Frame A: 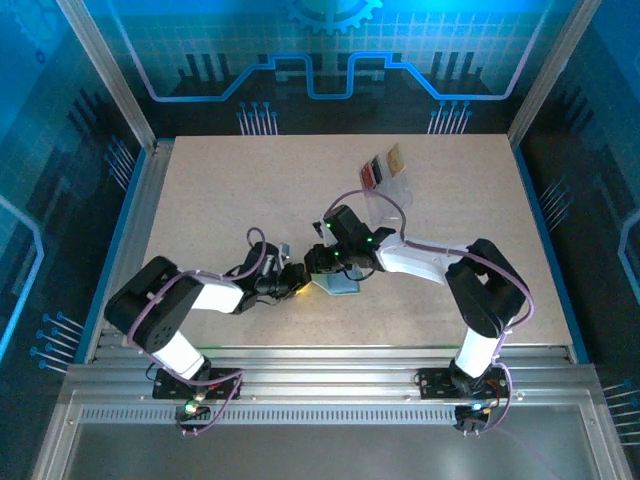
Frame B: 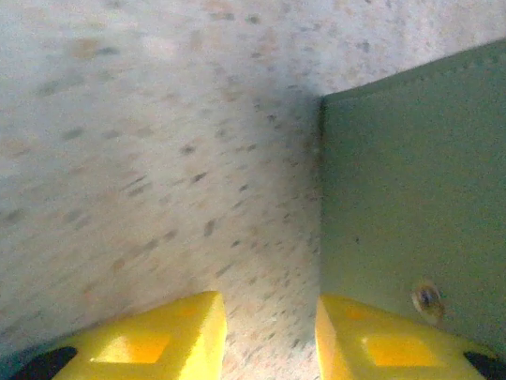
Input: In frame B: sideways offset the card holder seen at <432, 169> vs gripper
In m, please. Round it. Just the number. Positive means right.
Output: +0.04
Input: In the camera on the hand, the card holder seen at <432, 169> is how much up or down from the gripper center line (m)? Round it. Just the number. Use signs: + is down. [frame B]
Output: -0.04
